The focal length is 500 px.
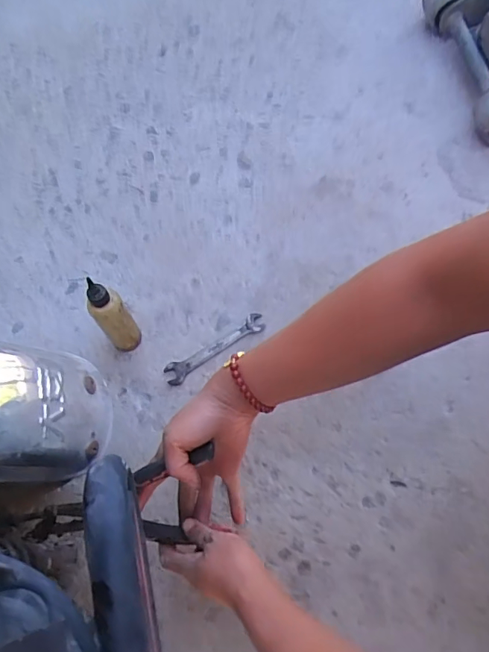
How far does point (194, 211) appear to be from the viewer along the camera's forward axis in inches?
28.58

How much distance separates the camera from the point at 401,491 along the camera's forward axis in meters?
0.566

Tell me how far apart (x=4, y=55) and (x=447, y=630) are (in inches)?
40.44

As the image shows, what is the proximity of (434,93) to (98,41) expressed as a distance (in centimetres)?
52.9

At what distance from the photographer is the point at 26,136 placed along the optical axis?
78.8 cm

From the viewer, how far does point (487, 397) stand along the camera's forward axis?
0.601m

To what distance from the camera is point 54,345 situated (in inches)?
25.61

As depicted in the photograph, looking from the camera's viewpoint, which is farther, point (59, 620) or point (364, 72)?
point (364, 72)

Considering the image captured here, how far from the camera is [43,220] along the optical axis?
2.396ft

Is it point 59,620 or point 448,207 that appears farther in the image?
point 448,207

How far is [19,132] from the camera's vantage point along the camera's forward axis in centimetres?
79.2

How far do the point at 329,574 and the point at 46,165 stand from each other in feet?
2.244

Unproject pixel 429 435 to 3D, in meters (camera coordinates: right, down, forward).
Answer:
(0.223, 0.133, 0.588)

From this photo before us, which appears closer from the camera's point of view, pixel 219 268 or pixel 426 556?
pixel 426 556

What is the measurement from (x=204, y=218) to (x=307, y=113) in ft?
0.759

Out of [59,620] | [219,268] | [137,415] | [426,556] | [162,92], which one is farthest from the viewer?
[162,92]

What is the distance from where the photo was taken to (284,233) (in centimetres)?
71.9

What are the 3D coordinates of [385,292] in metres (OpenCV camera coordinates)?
(0.106, -0.023, 0.380)

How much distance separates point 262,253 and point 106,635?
1.736 ft

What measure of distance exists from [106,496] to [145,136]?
0.621 m

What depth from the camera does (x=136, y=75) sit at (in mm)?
823

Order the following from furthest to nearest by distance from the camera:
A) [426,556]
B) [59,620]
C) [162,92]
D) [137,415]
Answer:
[162,92] → [137,415] → [426,556] → [59,620]

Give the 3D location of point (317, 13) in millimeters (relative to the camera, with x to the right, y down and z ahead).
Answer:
(116, -489, 855)
